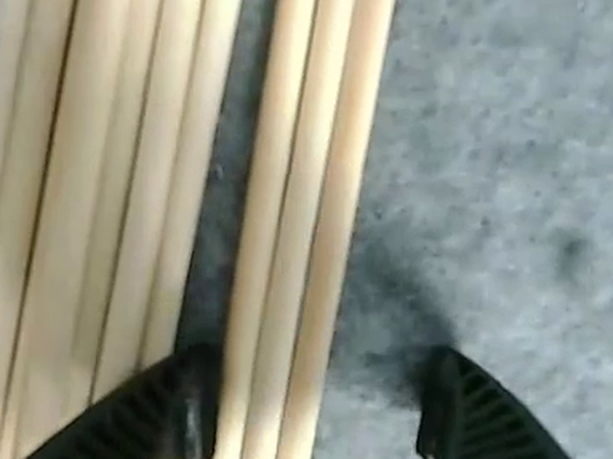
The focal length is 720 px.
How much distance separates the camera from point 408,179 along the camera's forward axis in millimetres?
112

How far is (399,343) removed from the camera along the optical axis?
117mm

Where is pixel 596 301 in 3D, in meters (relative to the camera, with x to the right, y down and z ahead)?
(0.046, 0.012, 0.118)

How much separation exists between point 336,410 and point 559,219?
47 mm

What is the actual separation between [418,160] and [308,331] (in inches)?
1.25

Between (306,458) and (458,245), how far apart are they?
42mm

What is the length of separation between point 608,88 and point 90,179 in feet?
0.260

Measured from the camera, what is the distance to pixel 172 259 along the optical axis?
0.360 feet

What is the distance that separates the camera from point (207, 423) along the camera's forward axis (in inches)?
4.38

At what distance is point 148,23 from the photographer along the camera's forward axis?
10.3cm

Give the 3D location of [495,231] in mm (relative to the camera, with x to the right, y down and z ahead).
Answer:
(30, 0, 115)

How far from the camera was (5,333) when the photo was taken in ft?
0.360

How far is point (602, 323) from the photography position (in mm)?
119

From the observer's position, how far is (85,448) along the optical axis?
0.092 m

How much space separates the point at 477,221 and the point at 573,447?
4.2cm

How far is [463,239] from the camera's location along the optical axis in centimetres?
11.5

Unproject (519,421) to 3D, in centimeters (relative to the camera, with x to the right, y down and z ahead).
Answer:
(2.9, 2.6, 9.9)
